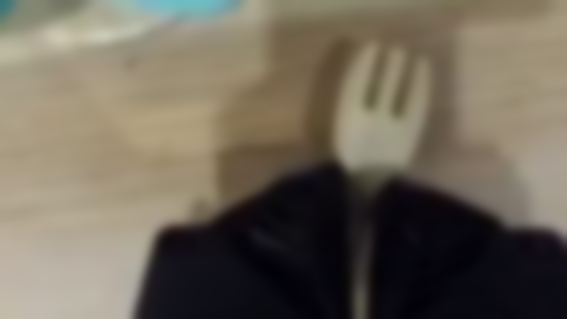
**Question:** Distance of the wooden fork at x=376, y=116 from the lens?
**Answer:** 0.200 m

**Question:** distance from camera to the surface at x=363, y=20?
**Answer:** 0.218 m

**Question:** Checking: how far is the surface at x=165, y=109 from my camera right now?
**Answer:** 0.218 m

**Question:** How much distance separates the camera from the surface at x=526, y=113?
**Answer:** 0.225 m

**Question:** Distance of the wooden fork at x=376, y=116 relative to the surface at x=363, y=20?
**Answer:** 0.035 m

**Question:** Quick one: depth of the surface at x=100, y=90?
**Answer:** 0.216 m

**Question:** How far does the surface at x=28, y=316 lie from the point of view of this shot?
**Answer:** 0.222 m

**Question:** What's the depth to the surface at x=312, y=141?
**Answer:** 0.221 m

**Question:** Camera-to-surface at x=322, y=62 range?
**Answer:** 0.219 m

